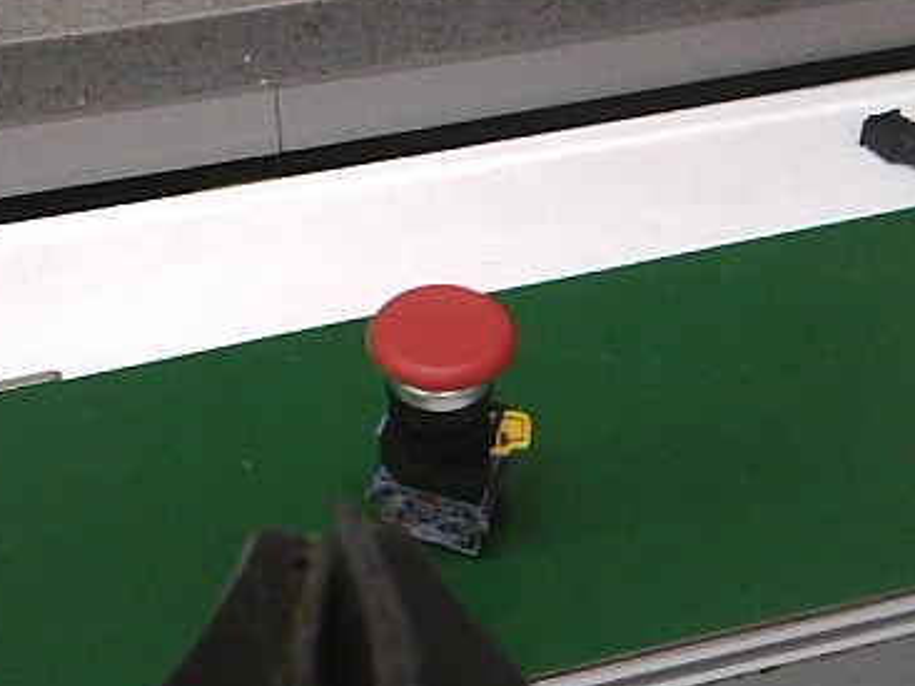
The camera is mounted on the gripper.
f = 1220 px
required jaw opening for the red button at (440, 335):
0.04 m
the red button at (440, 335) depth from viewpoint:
0.32 m
